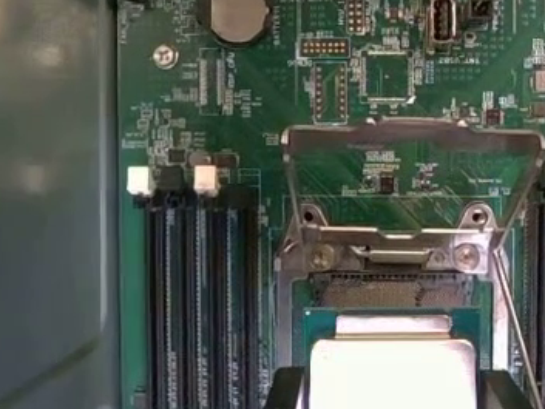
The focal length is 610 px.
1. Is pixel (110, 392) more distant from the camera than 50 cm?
No
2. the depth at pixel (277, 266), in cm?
About 19.9 cm
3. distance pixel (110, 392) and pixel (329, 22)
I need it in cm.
About 14.3 cm
